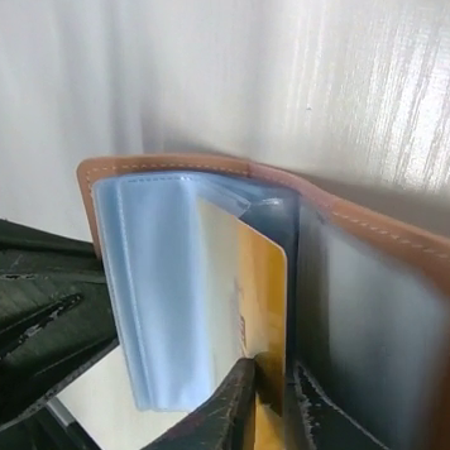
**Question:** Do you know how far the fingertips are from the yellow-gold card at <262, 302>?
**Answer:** 2.9 centimeters

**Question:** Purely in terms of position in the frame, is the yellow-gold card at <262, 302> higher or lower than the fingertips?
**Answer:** higher

